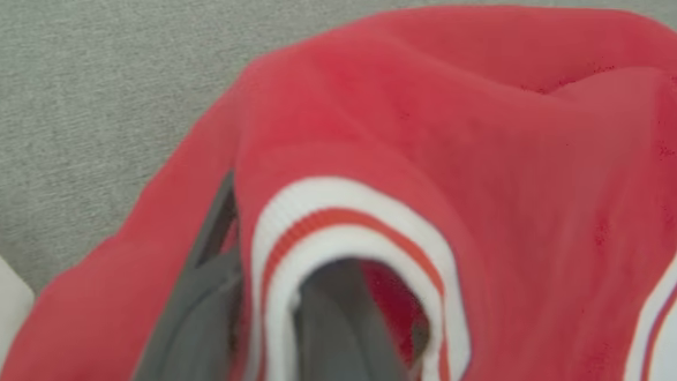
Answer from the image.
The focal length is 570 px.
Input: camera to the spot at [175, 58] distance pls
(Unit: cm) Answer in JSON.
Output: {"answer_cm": 23.0}
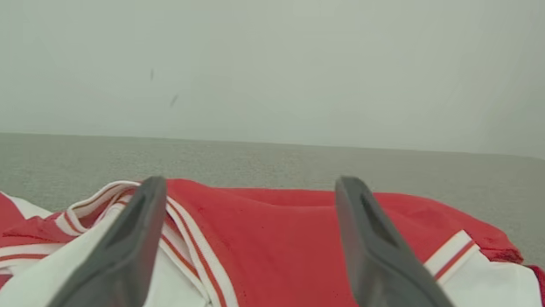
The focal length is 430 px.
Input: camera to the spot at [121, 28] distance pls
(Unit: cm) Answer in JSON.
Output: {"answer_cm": 53.0}
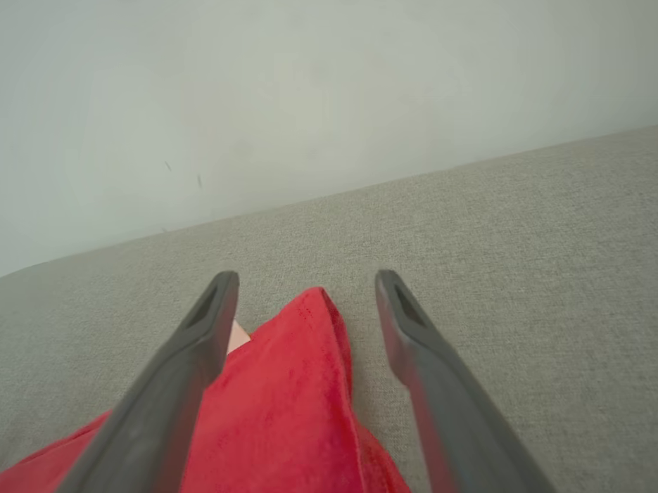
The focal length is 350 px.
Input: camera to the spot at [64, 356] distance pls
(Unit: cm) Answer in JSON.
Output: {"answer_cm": 26.0}
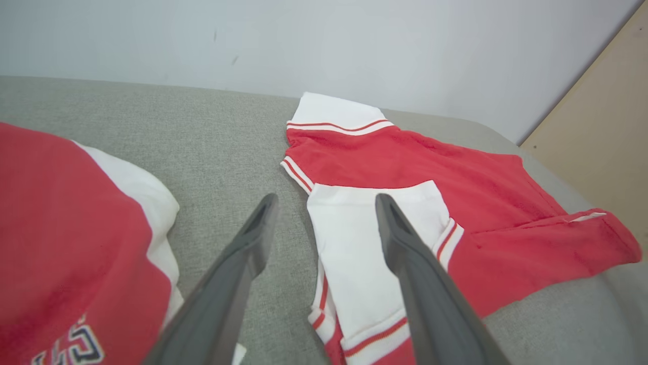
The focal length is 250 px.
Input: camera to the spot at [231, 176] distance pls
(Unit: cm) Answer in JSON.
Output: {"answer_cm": 20.3}
